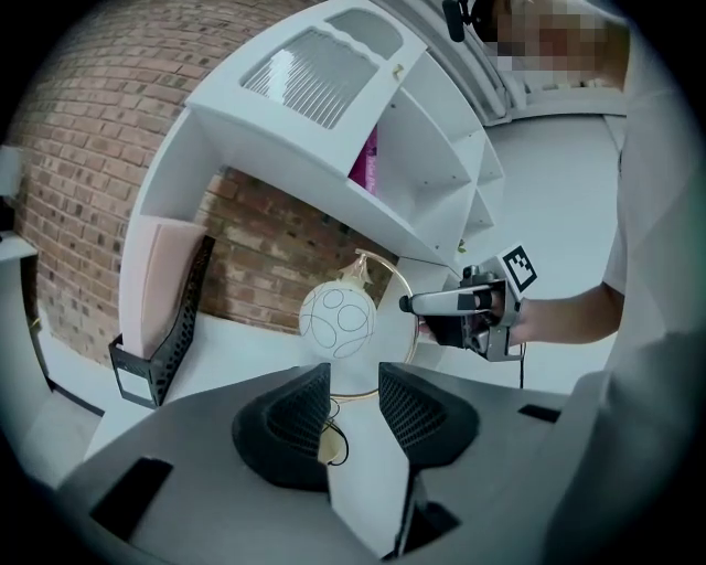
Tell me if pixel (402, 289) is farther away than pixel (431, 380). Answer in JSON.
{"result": true}

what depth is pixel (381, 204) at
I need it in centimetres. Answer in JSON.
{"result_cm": 31.6}

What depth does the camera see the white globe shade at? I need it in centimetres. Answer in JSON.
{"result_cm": 22.5}

